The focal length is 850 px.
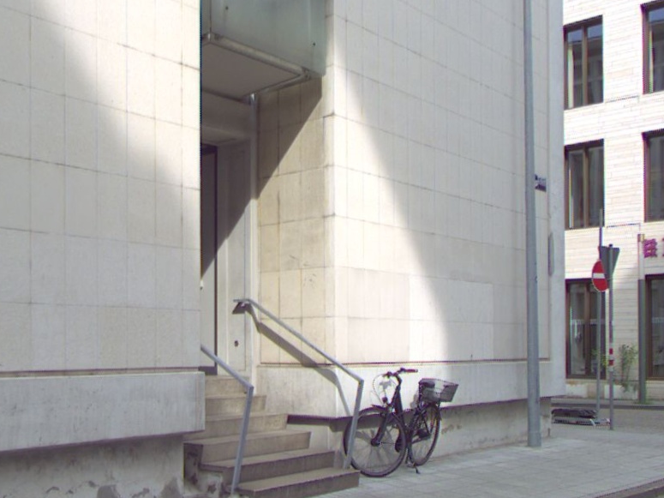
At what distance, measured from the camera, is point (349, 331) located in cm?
904

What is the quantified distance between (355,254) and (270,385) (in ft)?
5.43

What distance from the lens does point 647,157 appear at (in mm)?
27066

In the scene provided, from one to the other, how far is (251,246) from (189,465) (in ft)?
9.24

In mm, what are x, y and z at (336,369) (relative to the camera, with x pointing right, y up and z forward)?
(30, -1193, 8826)

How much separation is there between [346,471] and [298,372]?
1.40m

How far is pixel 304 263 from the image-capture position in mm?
9194

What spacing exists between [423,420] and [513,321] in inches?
101

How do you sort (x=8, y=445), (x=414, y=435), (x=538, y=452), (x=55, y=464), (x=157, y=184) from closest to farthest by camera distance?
1. (x=8, y=445)
2. (x=55, y=464)
3. (x=157, y=184)
4. (x=414, y=435)
5. (x=538, y=452)

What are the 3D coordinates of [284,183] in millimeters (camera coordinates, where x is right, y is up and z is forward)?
(-539, 675, 9403)

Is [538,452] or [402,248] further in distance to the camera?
[538,452]

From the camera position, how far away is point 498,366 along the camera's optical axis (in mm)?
11621

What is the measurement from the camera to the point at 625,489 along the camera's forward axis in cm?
889

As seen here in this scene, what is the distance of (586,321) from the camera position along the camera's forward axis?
29234 millimetres

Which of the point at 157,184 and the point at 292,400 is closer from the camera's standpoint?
the point at 157,184

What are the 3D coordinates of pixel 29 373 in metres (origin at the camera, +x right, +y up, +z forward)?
(-2.15, -0.84, 5.78)

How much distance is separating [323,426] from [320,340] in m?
0.87

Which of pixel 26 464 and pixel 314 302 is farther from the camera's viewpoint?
pixel 314 302

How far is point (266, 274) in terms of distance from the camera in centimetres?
951

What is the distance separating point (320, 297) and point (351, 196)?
107 cm

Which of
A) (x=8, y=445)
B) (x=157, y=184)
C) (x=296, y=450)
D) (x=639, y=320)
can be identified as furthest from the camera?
(x=639, y=320)

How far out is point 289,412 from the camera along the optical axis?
8.86 meters

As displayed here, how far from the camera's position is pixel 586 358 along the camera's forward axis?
29.1 m
